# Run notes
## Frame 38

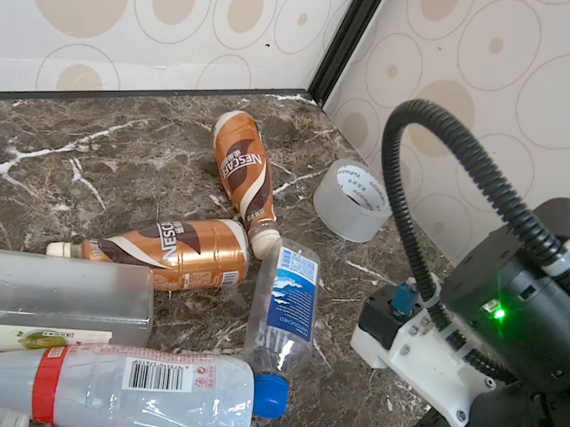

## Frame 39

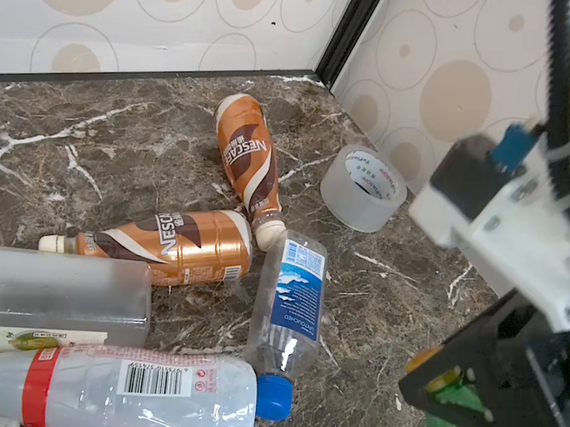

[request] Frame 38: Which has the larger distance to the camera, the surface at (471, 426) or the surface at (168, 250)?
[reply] the surface at (168, 250)
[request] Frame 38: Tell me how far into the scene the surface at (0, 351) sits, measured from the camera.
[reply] 26.8 centimeters
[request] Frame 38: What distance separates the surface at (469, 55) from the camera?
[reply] 63.3 centimeters
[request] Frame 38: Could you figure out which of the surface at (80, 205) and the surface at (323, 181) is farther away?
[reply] the surface at (323, 181)
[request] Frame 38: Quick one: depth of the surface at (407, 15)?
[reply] 69.1 centimeters
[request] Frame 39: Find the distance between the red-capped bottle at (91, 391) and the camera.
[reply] 23.7 centimeters
